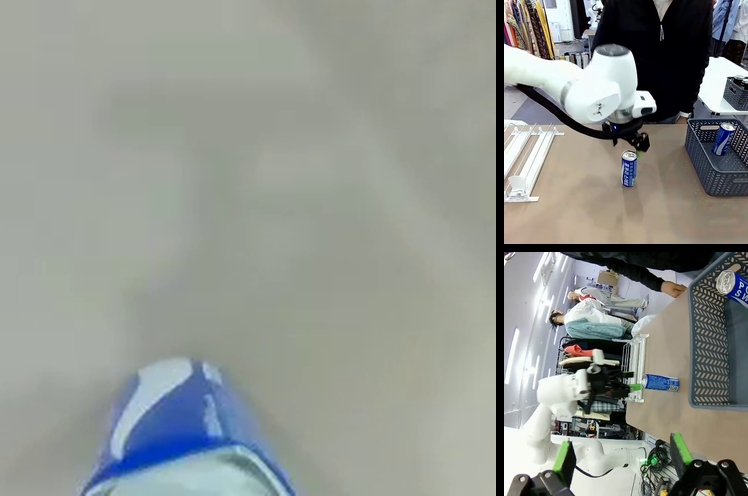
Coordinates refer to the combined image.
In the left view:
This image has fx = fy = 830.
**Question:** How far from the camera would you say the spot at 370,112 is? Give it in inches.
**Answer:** 11.6 in.

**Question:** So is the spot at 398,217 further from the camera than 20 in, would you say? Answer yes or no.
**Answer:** No.

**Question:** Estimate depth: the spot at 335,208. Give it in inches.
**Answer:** 11.6 in.

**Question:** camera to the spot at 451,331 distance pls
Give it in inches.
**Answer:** 11.8 in.

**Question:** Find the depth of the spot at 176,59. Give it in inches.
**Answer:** 11.3 in.

